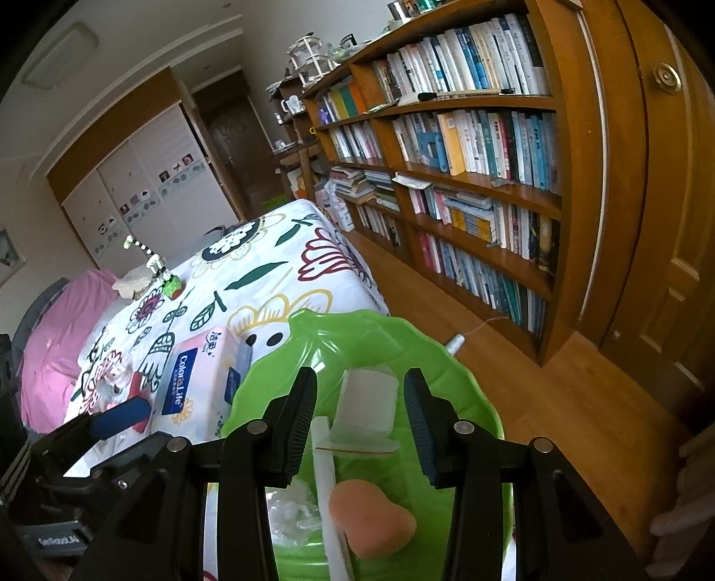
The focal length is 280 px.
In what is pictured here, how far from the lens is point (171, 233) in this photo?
9.927ft

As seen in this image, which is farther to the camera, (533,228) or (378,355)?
(533,228)

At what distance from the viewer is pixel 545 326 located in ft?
2.32

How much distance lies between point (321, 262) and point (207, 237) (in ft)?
7.58

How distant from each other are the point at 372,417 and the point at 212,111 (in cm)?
561.3

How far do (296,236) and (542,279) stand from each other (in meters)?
0.68

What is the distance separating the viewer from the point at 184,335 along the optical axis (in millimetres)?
352

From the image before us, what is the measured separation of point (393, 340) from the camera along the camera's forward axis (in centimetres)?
18.8

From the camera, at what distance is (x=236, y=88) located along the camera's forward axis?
336.9 centimetres

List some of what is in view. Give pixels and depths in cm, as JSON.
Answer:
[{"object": "glossy green plastic dish", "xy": [464, 389], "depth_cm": 14.1}, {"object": "thin white foam strip", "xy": [328, 482], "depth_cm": 14.8}, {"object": "smooth peach heart-shaped sponge", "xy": [373, 520], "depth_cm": 10.6}, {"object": "translucent white foam block", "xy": [368, 400], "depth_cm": 15.8}]

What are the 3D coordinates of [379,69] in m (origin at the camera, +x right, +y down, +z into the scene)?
(0.082, -0.895, 0.773)

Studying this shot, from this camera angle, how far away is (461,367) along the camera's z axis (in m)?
0.14

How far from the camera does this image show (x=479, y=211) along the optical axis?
32.91 inches

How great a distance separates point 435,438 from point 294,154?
1923 mm

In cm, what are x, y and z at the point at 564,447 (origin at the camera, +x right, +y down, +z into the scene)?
(62.8, 43.8, 57.4)

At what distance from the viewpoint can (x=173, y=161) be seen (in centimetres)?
260.3

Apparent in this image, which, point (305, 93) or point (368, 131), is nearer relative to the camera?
point (368, 131)

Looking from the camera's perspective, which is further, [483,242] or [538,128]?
[483,242]
